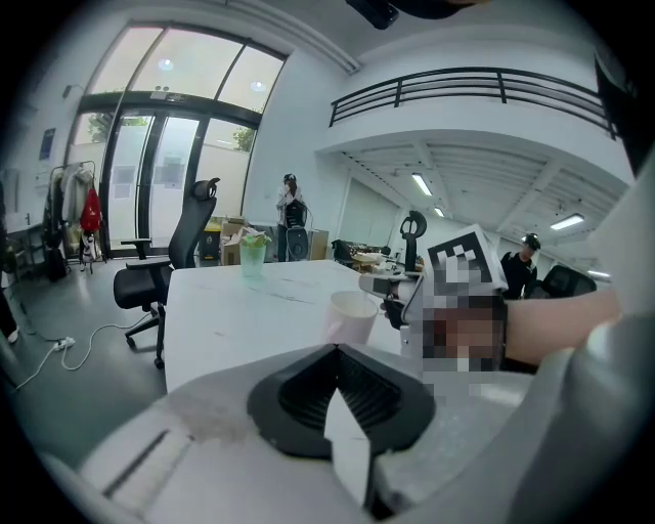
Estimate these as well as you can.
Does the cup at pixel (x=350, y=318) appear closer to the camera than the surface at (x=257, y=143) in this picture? Yes
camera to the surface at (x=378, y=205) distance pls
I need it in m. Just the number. 4.54
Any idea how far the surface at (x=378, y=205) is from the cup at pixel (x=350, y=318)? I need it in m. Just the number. 4.97
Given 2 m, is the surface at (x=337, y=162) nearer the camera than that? No
